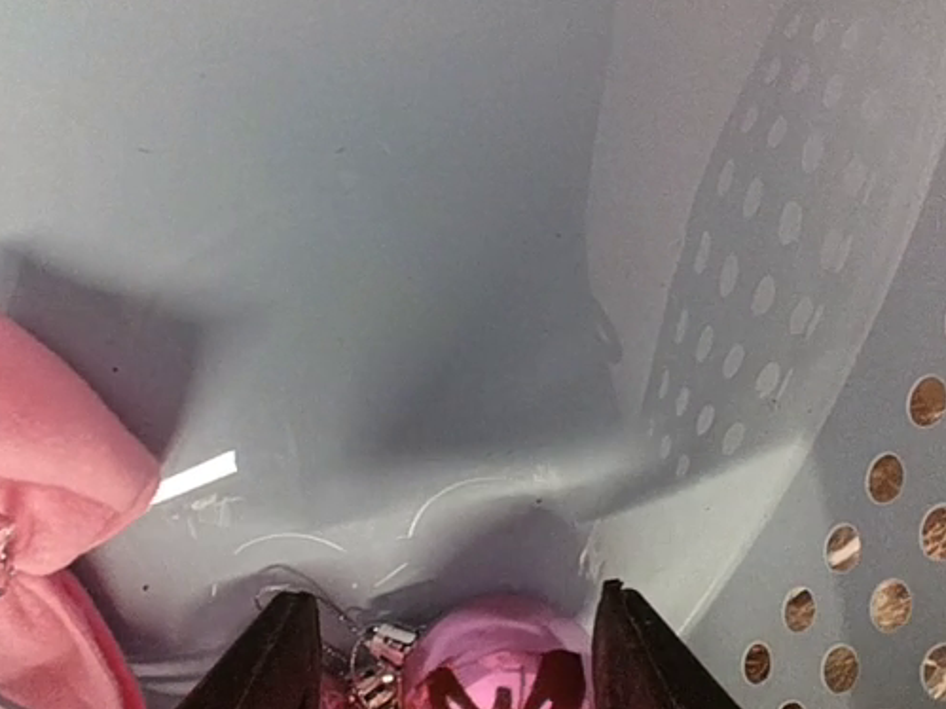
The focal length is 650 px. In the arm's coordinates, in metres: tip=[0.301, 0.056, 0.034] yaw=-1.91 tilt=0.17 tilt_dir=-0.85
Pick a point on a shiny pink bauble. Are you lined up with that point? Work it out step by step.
Shiny pink bauble: at (499, 672)
Going straight down, the gripper lands at: (448, 550)
Gap right in the image ~ 0.006 m
Gap up in the image ~ -0.009 m
Image right, in the arm's axes = (cos(yaw), sin(yaw)) = (cos(-1.91), sin(-1.91)) = (-0.333, -0.943)
Image up, in the arm's axes = (-sin(yaw), cos(yaw)) = (0.943, -0.333)
Move = gap right * image right + gap up * image up = 0.006 * (-0.333, -0.943) + (-0.009) * (0.943, -0.333) = (-0.010, -0.003) m
Target = tip + move = (0.301, 0.056) + (-0.010, -0.003) = (0.291, 0.053) m
Length of the move = sqrt((-0.010)**2 + (-0.003)**2) = 0.010 m
Lined up (within 0.02 m)? 0.010 < 0.02, so yes
